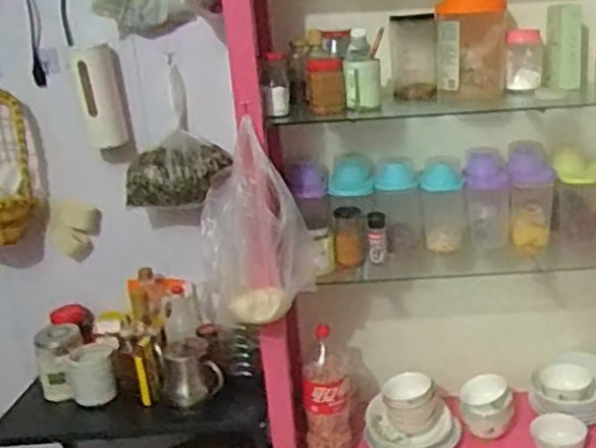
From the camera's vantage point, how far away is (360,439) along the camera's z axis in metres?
1.595

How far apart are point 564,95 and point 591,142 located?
20.8 centimetres

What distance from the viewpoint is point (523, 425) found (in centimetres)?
160.2

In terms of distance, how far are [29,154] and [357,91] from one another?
79.7 centimetres

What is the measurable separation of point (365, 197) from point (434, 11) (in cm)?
42.3

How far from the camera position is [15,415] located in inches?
62.82

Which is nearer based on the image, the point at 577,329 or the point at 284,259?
the point at 284,259

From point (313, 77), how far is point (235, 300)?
479 millimetres

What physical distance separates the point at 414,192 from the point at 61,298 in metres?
0.920

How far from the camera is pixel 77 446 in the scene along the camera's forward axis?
64.63 inches

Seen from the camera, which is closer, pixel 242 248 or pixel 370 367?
pixel 242 248

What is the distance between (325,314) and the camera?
1.652 m

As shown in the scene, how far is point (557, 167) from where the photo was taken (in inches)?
58.23

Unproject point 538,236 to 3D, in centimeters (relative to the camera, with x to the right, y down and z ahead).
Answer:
(53.3, 2.8, 145.1)

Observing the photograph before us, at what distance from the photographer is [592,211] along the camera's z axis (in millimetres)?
1422

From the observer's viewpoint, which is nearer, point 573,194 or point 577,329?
point 573,194

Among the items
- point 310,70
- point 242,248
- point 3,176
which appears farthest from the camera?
point 3,176

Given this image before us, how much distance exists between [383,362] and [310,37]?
84.0cm

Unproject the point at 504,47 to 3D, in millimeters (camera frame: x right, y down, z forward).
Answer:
(433, -370, 1364)

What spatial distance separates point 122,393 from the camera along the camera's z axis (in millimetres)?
1620

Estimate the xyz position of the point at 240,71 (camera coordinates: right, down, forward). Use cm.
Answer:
(-10.6, -28.8, 129.3)

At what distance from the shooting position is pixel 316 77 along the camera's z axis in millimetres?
1402

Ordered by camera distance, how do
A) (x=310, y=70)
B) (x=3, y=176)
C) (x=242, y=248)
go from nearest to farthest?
(x=242, y=248)
(x=310, y=70)
(x=3, y=176)
